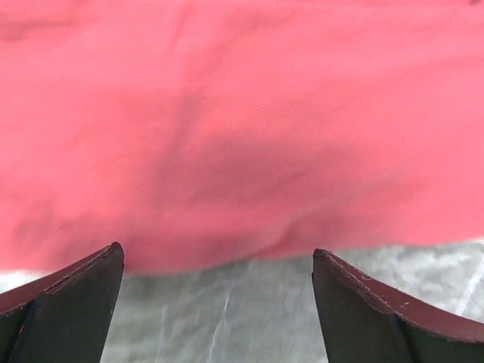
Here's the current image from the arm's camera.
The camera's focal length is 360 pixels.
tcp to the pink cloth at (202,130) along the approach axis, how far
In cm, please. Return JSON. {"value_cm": 5.9}
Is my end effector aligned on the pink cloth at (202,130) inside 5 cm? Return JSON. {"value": true}
